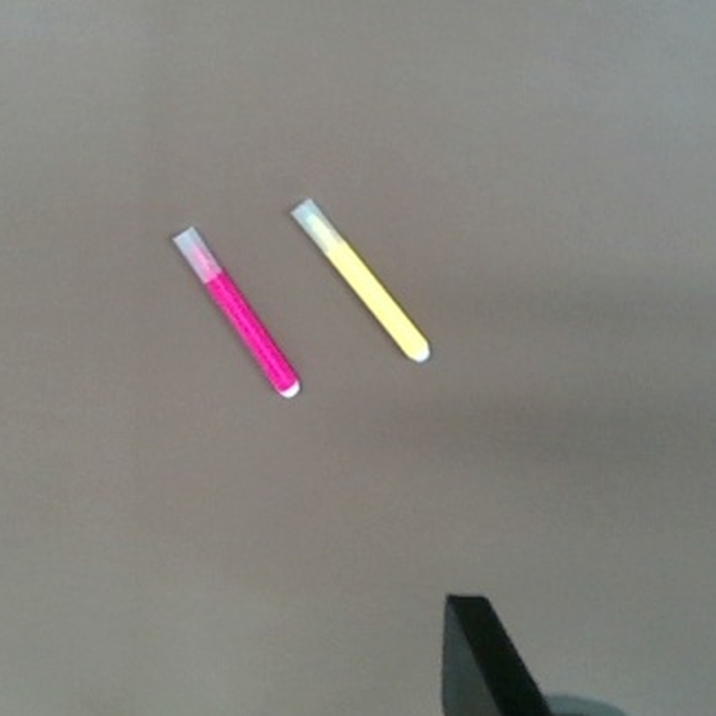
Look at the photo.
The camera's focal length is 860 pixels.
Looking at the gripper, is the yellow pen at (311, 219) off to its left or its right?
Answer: right
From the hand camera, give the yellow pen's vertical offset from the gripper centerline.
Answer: 0.070 meters up
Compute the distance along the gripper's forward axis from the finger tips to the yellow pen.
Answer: roughly 0.396 meters
